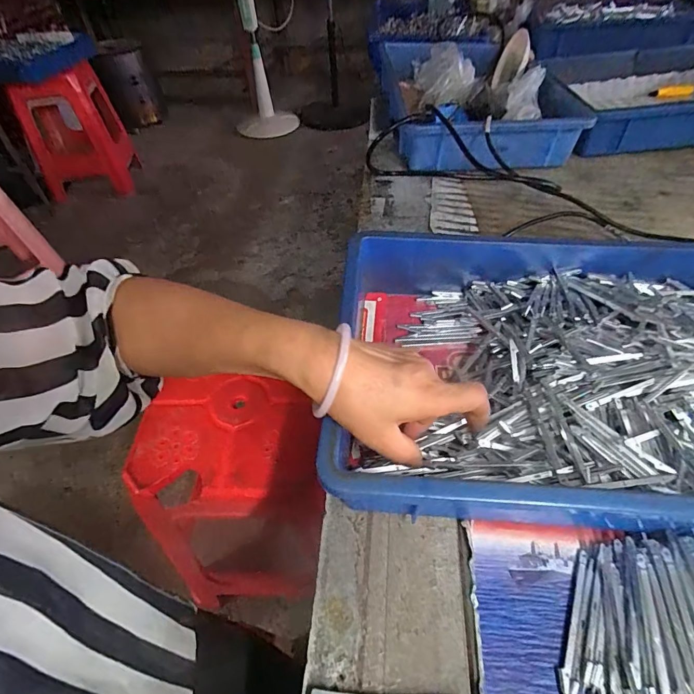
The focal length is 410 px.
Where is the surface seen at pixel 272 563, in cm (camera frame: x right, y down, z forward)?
(-13.4, 39.0, 71.7)

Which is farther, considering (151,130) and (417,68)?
(151,130)

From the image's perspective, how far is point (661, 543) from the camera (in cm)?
27.6

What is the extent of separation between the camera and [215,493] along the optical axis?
50.9 centimetres

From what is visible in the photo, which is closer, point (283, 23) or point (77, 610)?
point (77, 610)

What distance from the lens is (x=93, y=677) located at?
9.50 inches

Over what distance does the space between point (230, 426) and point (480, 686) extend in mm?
422

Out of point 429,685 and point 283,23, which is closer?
point 429,685

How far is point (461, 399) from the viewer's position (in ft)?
0.92

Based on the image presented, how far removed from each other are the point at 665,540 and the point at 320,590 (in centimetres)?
24.1

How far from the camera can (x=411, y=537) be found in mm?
306

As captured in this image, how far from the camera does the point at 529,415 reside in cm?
32.7

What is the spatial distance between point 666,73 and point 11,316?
1158 mm

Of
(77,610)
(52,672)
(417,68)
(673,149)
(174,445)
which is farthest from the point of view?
(417,68)

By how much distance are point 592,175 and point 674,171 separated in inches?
4.79

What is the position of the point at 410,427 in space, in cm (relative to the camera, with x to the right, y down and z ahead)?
(5.2, 6.7, 33.3)

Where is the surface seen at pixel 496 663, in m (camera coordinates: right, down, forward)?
(0.095, 0.202, 0.250)

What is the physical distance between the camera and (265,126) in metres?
2.02

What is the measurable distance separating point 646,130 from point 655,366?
0.54 m

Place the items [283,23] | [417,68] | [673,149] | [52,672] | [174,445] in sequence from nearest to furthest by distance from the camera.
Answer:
[52,672] < [174,445] < [673,149] < [417,68] < [283,23]

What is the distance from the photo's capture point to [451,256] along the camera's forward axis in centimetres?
45.2

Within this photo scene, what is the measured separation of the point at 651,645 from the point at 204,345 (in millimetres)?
341

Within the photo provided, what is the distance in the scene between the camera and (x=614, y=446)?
0.30m
